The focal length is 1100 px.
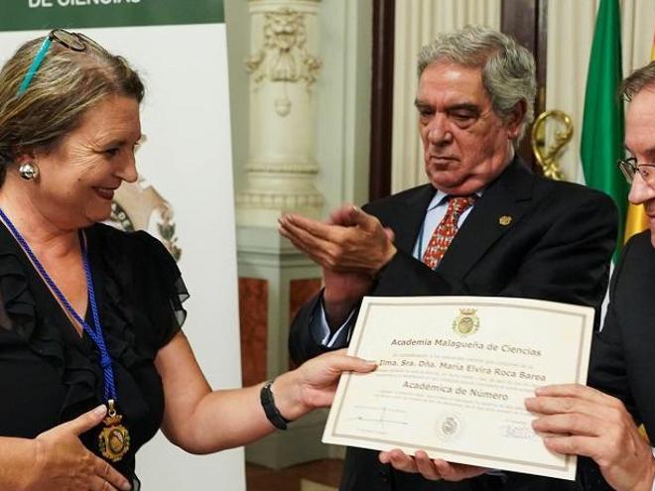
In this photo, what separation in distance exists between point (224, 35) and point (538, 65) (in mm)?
2122

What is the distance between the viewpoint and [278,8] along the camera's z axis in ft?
19.5

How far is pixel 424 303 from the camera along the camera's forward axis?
7.09 ft

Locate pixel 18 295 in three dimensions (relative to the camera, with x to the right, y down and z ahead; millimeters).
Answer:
(-602, 97, 2151)

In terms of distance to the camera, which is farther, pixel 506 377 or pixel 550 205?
pixel 550 205

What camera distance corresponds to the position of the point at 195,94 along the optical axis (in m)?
3.58

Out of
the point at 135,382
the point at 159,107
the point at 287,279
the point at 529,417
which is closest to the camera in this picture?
the point at 529,417

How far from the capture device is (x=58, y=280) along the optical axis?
2284 mm

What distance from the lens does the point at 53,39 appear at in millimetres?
2228

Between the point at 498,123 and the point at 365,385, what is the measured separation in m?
0.95

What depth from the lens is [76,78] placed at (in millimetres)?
2191

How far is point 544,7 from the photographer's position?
16.9 ft

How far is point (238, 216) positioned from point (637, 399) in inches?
162

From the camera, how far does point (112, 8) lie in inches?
145

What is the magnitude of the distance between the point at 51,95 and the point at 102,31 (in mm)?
1602

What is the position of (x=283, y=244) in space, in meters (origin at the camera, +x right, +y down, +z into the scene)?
(-0.24, -0.01, 5.88)

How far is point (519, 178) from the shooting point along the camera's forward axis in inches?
110

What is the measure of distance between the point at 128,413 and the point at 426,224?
0.97 metres

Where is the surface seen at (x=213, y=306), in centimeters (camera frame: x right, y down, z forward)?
(-37, 20, 363)

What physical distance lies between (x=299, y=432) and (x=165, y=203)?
8.84 ft

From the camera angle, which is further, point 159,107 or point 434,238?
point 159,107

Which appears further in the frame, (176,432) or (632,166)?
(176,432)

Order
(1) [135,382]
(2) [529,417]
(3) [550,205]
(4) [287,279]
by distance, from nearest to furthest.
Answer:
1. (2) [529,417]
2. (1) [135,382]
3. (3) [550,205]
4. (4) [287,279]
